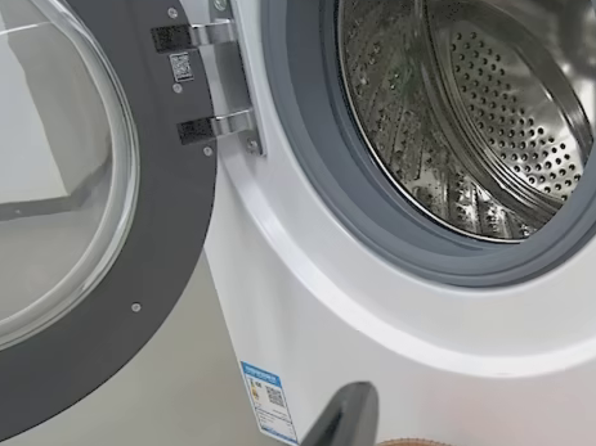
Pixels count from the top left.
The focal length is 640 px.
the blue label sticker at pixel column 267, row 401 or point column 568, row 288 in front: point column 568, row 288
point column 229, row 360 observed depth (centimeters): 110.3
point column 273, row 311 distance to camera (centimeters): 71.9
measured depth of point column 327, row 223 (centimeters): 63.9
